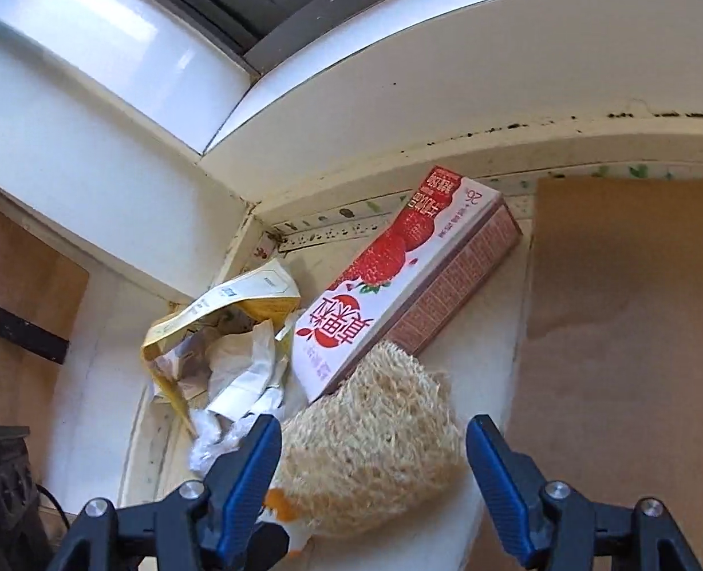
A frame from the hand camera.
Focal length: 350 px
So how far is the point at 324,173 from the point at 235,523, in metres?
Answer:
That's roughly 0.231 m.
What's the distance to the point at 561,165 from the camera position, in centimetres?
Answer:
The point at 561,165 sits about 15.8 cm away.
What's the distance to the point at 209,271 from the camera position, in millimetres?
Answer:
About 296 mm from the camera.
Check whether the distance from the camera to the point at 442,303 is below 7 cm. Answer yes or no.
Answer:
no
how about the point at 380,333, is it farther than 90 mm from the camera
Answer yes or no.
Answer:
yes
